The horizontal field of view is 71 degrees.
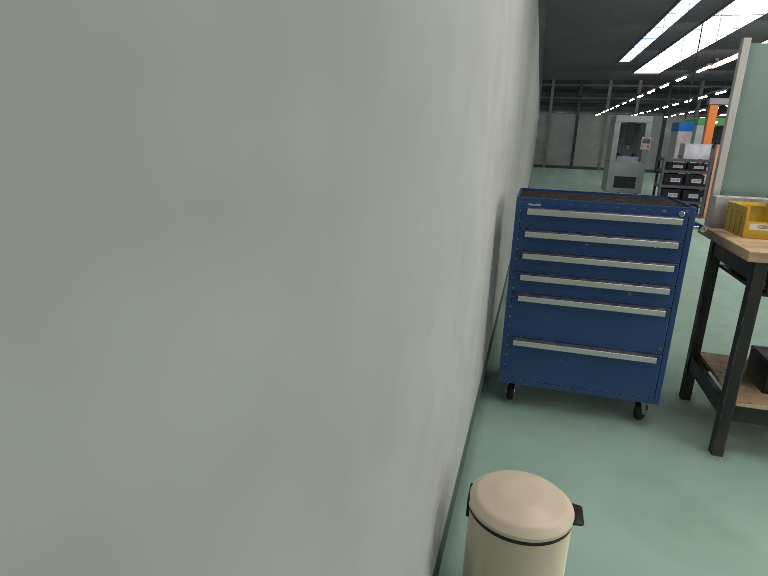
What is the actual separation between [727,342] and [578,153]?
866.39 inches

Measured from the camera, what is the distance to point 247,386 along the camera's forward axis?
30.7cm

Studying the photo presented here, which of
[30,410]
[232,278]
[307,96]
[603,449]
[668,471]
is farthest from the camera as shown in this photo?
[603,449]

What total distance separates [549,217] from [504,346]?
607 millimetres

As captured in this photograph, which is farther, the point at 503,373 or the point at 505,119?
the point at 503,373

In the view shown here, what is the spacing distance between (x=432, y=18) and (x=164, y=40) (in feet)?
1.78

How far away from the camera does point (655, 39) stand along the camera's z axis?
13066mm

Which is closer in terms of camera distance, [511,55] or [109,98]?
[109,98]

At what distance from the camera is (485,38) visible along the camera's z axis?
124.4 cm

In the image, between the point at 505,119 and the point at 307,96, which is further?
the point at 505,119

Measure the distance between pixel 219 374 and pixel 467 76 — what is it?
2.986 feet

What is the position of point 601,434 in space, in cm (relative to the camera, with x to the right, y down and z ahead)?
(93.1, 62.7, 228.6)

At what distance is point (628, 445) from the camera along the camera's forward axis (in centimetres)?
221.0

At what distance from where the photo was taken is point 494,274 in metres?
2.69

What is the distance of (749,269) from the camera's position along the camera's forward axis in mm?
1985

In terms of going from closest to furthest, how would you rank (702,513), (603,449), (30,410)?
(30,410)
(702,513)
(603,449)

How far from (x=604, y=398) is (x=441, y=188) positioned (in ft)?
6.92

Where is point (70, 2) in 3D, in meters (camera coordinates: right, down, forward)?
(-0.099, -0.090, 0.168)

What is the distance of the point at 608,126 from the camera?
22.93m

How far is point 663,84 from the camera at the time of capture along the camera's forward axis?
9992mm

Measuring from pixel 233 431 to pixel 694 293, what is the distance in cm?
500.4

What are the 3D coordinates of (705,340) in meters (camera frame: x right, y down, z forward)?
(2.065, 0.337, 3.431)

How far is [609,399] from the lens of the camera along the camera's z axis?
259.9 cm
